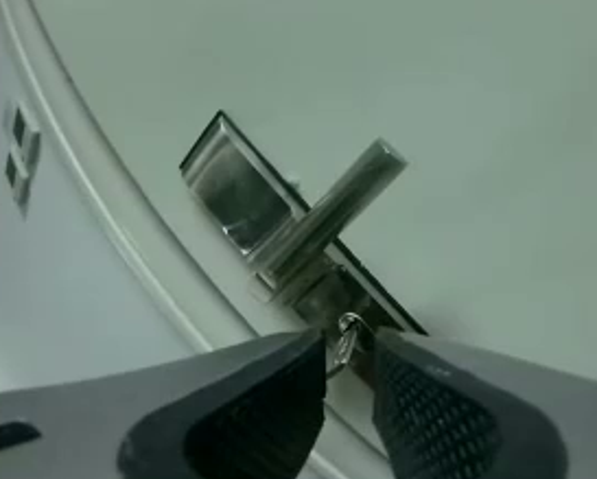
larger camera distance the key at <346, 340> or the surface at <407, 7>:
the key at <346, 340>
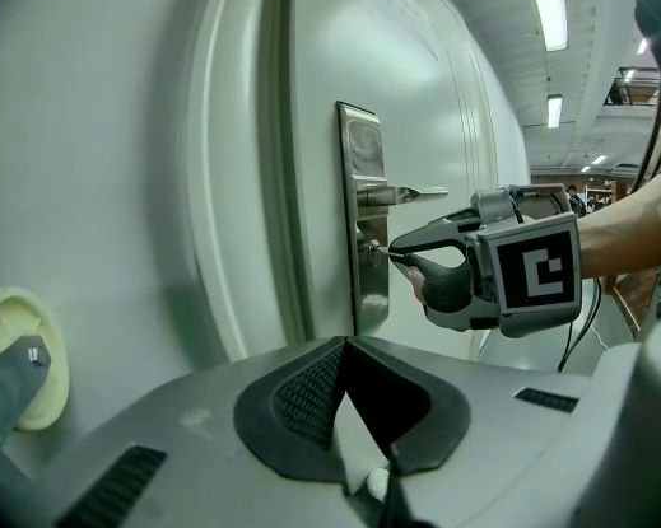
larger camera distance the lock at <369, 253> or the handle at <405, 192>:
the lock
